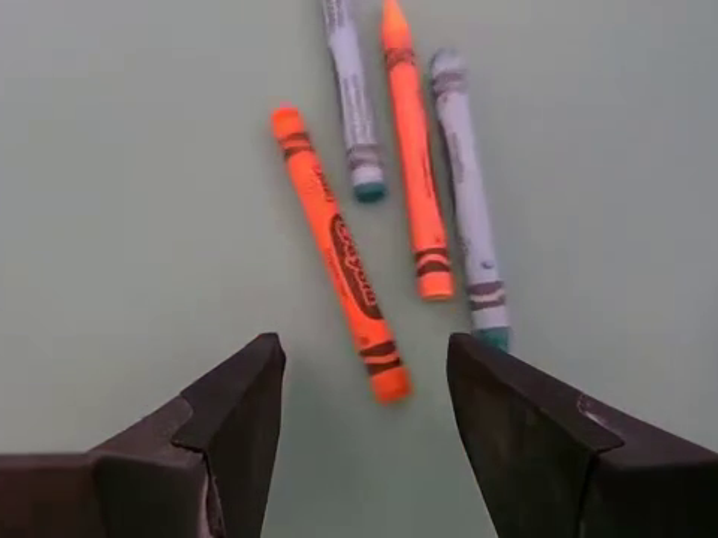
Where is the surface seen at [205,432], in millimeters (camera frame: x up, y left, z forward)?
(-21, 20, 61)

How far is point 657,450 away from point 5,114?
167 millimetres

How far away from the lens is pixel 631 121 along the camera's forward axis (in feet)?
0.473

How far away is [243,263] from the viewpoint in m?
0.125

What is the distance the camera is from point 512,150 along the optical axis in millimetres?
138

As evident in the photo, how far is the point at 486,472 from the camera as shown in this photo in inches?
3.46

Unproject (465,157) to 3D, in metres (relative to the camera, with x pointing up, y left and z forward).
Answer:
(0.029, -0.027, 0.128)

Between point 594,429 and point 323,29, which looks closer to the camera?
point 594,429

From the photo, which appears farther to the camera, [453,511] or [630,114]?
[630,114]

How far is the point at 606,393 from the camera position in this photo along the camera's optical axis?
0.125 m

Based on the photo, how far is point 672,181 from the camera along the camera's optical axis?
141 mm

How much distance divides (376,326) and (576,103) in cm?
8.8

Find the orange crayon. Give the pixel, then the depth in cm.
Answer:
(338,250), 12.2 cm

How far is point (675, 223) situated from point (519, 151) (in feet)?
0.151

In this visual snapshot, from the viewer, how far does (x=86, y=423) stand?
0.112 metres

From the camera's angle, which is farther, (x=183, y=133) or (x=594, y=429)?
(x=183, y=133)

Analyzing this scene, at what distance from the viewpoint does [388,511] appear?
0.114m

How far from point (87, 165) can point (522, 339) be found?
12.6 centimetres
